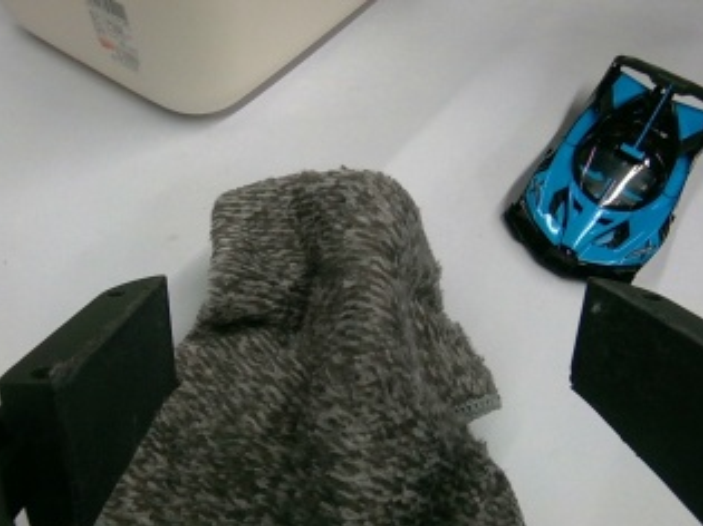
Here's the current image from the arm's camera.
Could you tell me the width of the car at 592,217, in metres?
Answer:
0.062 m
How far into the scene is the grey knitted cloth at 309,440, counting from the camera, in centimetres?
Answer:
11.7 cm
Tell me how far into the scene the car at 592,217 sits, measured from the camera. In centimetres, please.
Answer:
22.8 cm
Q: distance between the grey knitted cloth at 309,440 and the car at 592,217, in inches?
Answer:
7.2 in
